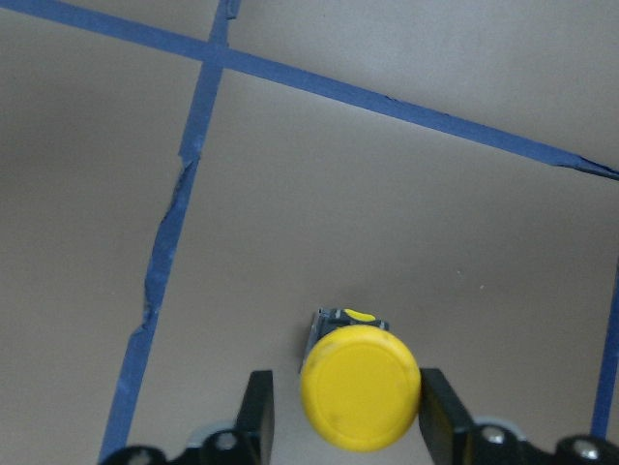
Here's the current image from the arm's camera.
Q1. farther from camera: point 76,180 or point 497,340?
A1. Point 497,340

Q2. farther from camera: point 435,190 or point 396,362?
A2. Point 435,190

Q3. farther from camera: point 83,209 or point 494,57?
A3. Point 494,57

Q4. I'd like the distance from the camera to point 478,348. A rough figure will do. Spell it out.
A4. Twenty-three centimetres

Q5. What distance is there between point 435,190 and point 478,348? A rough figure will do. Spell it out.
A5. Eight centimetres

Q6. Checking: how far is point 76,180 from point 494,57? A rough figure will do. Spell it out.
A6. Twenty-two centimetres

